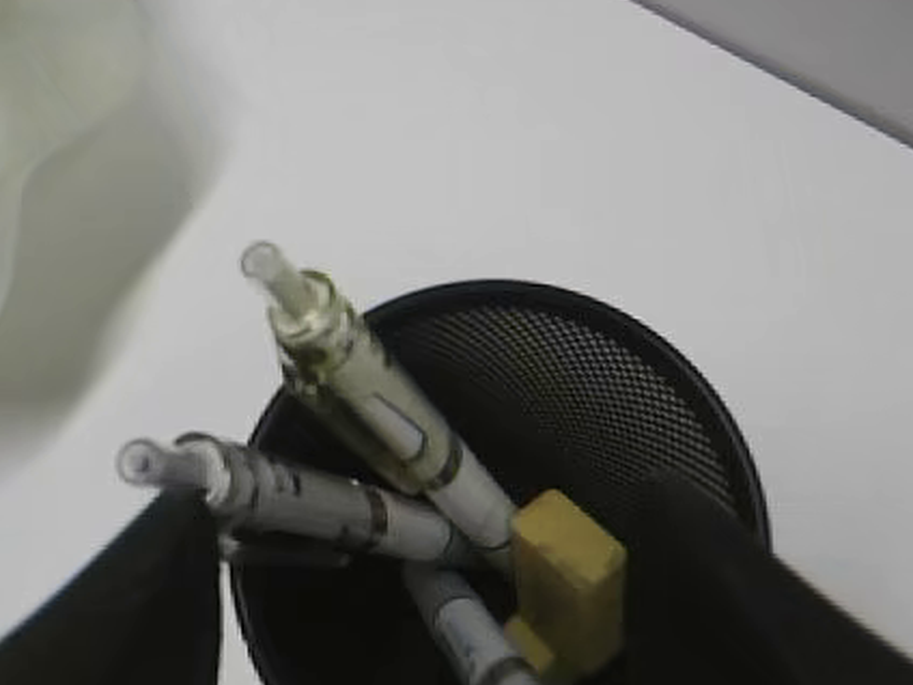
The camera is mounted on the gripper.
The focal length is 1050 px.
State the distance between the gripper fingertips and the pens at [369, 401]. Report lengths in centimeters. 4.0cm
